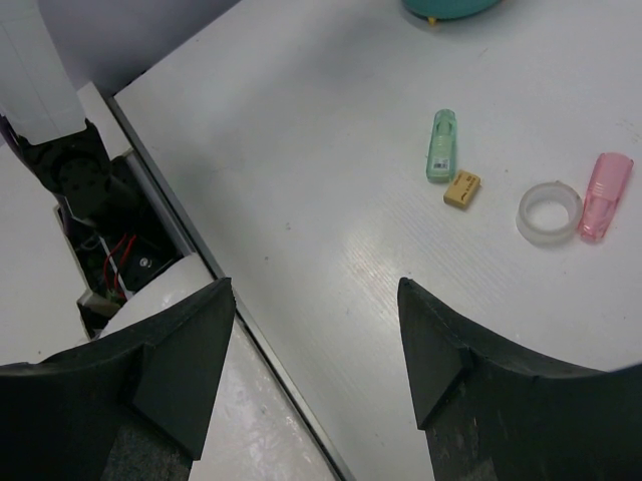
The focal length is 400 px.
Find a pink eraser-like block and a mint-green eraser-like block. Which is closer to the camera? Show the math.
Pink eraser-like block: at (612, 172), depth ≈ 33.5 cm
Mint-green eraser-like block: at (439, 169), depth ≈ 38.0 cm
Comparison: 33.5 < 38.0
Answer: pink eraser-like block
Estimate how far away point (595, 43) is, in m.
0.41
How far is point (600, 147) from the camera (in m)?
0.36
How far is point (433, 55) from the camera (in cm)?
46.1
